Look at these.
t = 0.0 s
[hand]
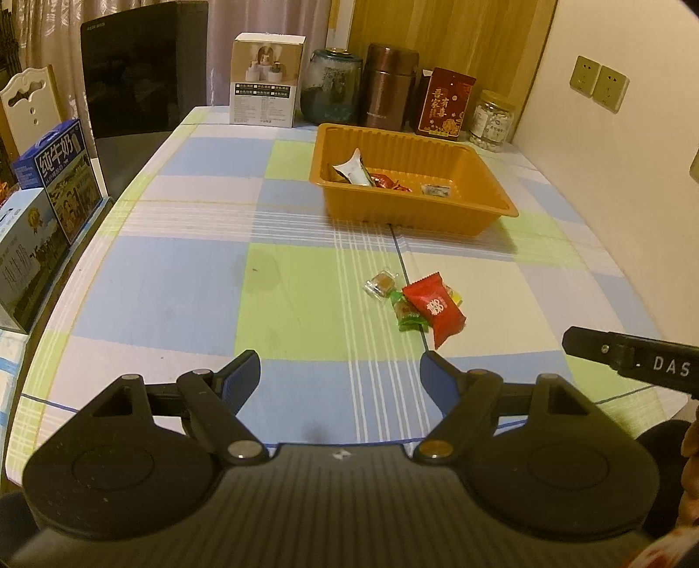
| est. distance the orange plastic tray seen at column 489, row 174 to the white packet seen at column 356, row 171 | 21 centimeters |
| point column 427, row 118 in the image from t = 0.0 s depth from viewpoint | 65 centimeters |
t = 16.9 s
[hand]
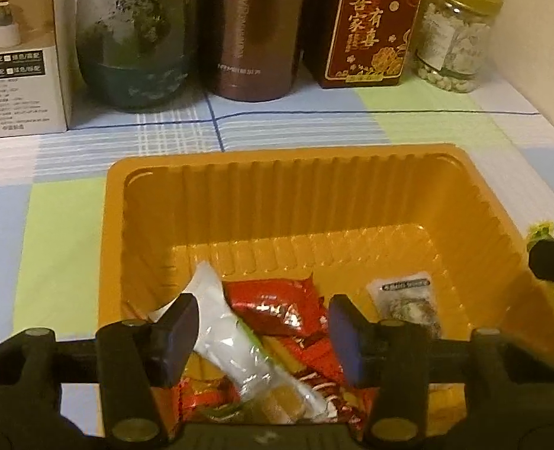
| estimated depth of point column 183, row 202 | 30 centimeters |
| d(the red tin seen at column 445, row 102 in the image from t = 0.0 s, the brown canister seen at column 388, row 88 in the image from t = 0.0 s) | 14 centimeters |
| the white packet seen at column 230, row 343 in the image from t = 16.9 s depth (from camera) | 24 centimeters |
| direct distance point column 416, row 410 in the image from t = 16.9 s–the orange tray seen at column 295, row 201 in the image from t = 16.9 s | 26 centimeters |
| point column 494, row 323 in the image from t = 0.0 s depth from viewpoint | 33 centimeters |
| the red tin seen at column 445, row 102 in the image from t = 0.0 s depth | 62 centimeters |
